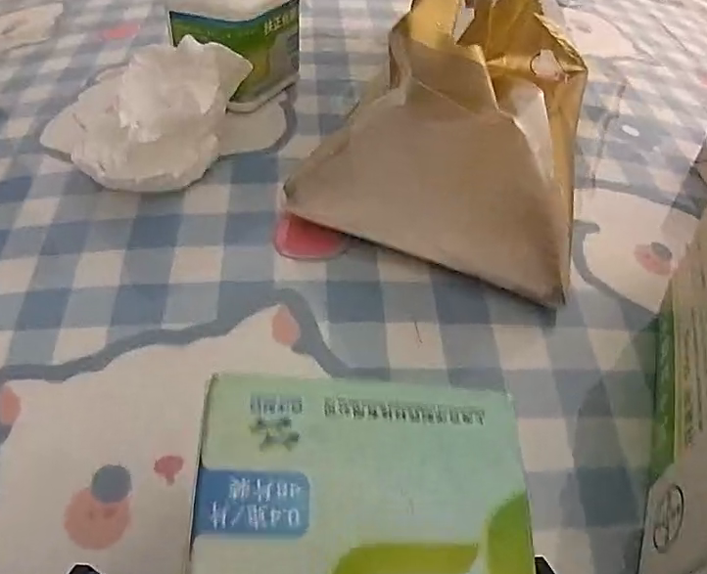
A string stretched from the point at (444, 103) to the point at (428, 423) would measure 78 mm.
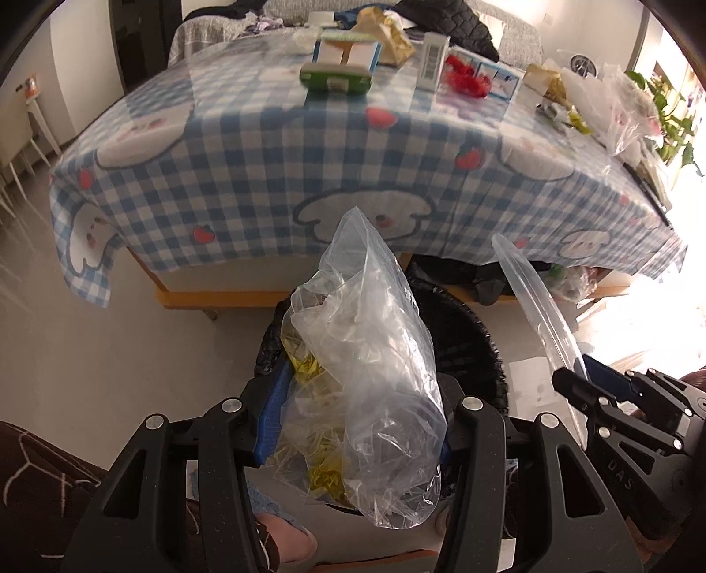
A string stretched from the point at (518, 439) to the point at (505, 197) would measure 226 mm.
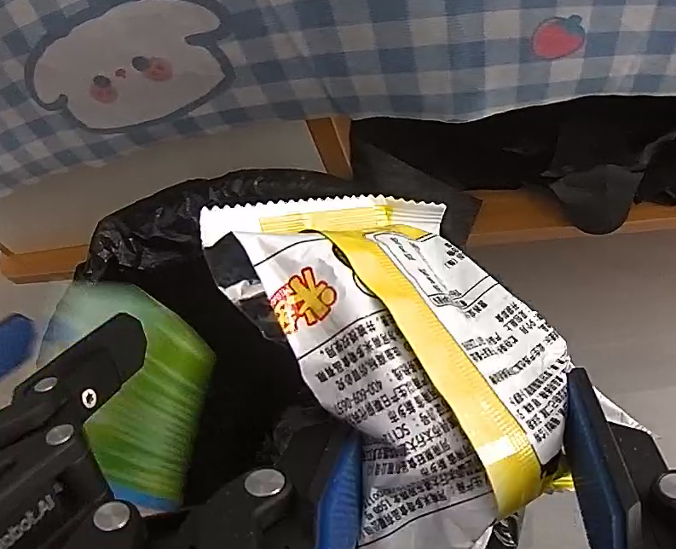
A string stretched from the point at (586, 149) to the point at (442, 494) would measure 292 mm.
